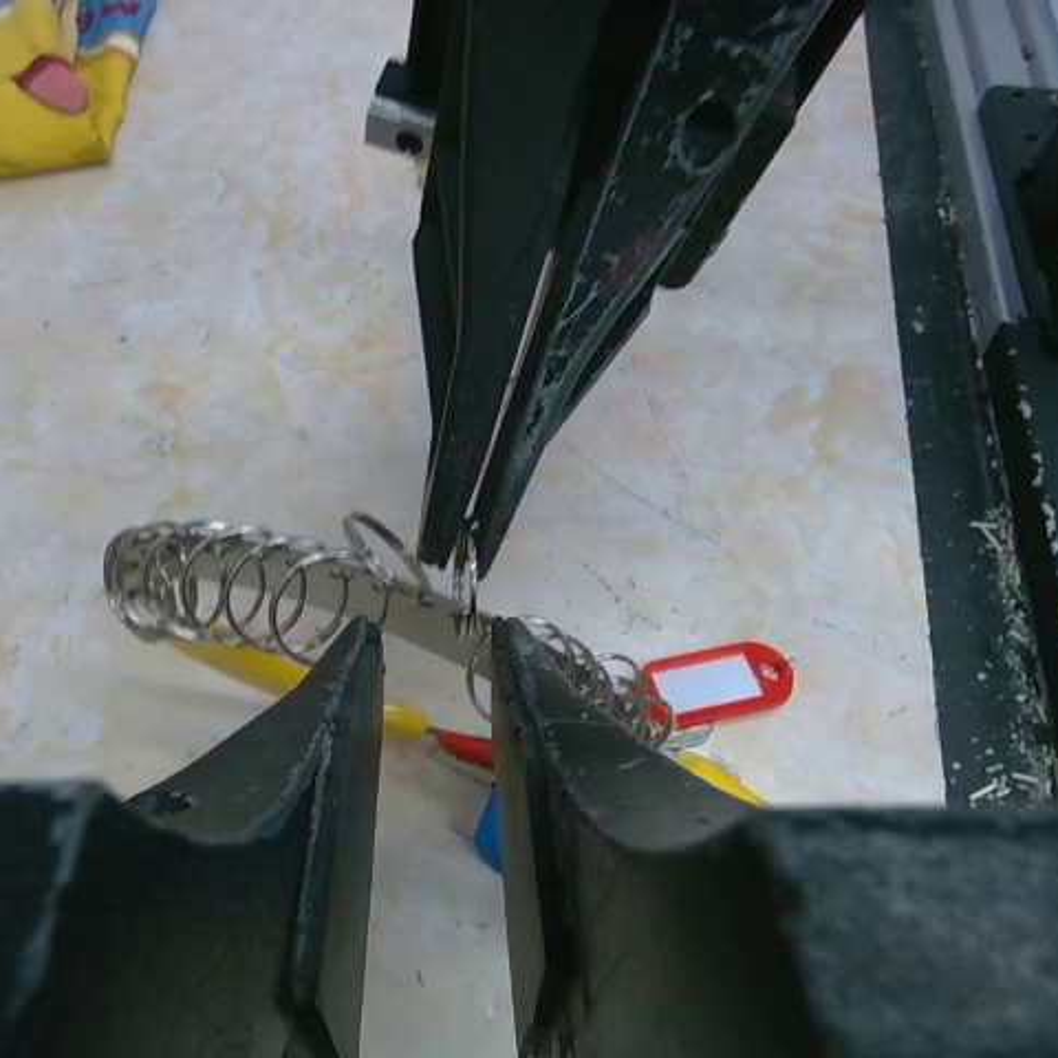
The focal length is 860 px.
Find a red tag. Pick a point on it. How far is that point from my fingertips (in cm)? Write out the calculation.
Where the fingertips would meet: pixel (437, 641), depth ≈ 14.9 cm
Red tag: pixel (726, 682), depth ≈ 25.5 cm
Ahead = object depth − fingertip depth = 25.5 − 14.9 = 10.6 cm
Right of the fingertips ≈ 8.6 cm
Down from the fingertips ≈ 2.6 cm
Straight-line distance = √(ahead² + right² + down²) = √(10.6² + 8.6² + 2.6²) = 13.9 cm
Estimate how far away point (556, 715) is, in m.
0.100
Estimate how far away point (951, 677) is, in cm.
27.5
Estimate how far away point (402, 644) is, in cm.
26.5
